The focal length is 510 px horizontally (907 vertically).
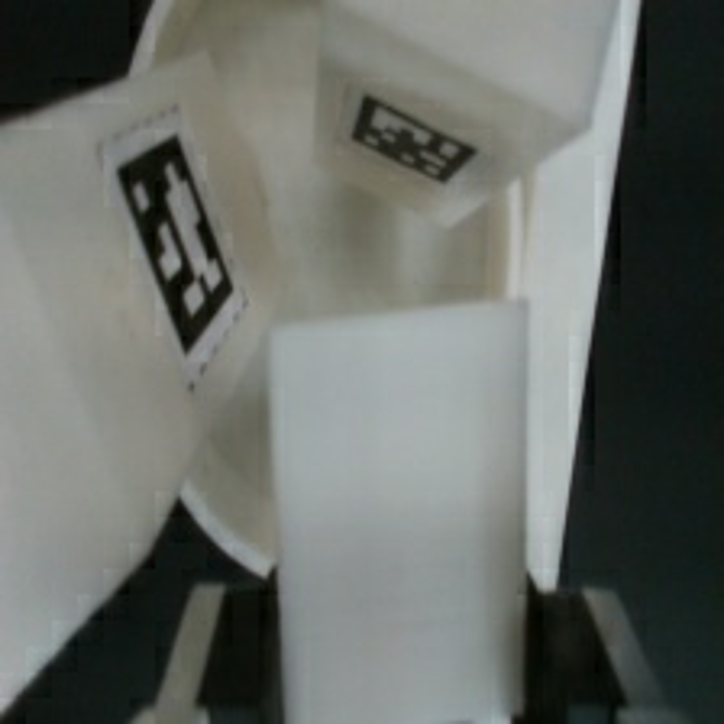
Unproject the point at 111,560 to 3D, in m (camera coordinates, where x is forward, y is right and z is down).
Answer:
(0.071, -0.035, 0.016)

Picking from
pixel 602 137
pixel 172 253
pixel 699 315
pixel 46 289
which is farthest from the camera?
pixel 699 315

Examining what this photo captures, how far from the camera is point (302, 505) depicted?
0.077 meters

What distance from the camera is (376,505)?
0.252 ft

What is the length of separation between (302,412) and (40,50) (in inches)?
4.64

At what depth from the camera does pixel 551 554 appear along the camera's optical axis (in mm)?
148

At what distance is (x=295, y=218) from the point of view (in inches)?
5.92

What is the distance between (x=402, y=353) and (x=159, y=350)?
1.58 inches

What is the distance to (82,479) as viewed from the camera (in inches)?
2.74

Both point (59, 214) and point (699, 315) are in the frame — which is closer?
point (59, 214)

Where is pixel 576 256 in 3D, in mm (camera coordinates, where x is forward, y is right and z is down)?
(135, 55, -15)

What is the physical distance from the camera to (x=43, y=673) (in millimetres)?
174

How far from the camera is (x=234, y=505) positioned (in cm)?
14.8

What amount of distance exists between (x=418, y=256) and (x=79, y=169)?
9.9cm

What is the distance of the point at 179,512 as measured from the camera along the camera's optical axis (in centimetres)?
16.8

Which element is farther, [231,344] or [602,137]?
[602,137]

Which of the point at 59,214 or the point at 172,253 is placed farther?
the point at 172,253

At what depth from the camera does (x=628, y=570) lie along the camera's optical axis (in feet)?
0.608

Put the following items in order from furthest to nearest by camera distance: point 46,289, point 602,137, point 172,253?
point 602,137 → point 172,253 → point 46,289

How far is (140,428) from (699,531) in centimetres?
19.1

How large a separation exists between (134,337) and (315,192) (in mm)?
78

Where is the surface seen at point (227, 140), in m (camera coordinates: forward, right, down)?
(0.122, -0.033, -0.029)

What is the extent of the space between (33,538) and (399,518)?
1.99 inches
